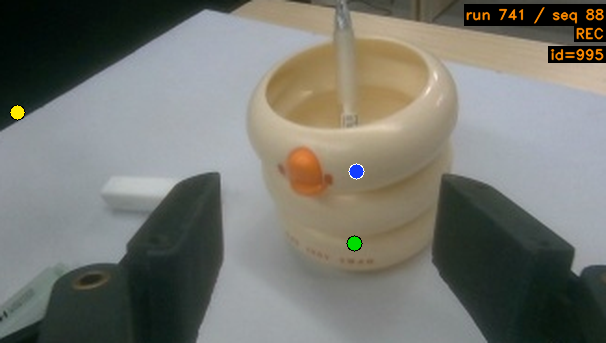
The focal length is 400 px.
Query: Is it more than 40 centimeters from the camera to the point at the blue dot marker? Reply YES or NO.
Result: NO.
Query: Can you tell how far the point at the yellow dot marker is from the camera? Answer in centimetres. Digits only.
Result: 47.9
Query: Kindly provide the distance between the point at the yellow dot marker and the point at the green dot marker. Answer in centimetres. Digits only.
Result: 47.5
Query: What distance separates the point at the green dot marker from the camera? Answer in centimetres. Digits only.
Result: 20.8
